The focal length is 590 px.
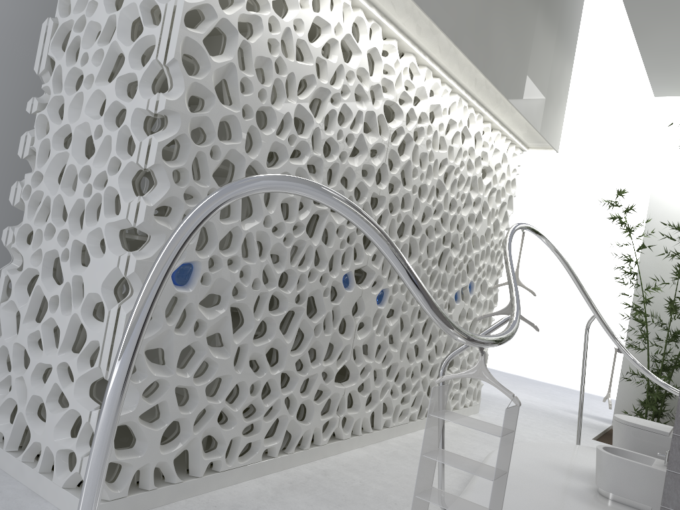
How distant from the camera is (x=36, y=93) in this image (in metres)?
4.49

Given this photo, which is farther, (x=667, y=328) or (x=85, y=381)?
(x=667, y=328)

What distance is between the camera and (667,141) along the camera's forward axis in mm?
7613

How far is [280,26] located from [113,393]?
2.34 meters

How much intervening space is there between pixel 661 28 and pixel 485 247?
2581mm

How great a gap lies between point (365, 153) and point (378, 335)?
1459 millimetres

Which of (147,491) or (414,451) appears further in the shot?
(414,451)

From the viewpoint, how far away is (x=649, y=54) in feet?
19.1

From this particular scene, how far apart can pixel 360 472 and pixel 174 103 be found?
2761 millimetres

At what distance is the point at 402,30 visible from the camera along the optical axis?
428 cm

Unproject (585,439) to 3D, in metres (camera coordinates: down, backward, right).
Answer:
(2.03, -6.47, 2.70)

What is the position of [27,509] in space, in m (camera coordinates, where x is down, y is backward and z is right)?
(1.20, -2.79, -1.48)

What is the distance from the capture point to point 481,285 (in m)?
6.55

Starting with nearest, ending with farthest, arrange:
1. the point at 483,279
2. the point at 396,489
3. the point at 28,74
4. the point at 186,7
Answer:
the point at 186,7
the point at 396,489
the point at 28,74
the point at 483,279

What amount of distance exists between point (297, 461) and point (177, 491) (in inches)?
41.4

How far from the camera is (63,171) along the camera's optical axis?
338cm

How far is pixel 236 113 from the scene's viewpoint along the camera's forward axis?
313cm

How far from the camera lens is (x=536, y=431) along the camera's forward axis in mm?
6443

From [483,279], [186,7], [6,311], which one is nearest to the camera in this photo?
[186,7]

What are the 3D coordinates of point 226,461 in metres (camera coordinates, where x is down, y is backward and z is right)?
(1.22, -3.47, -0.67)

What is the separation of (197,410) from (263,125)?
1643 millimetres

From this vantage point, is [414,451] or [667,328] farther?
[667,328]

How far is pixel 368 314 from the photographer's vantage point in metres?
4.53
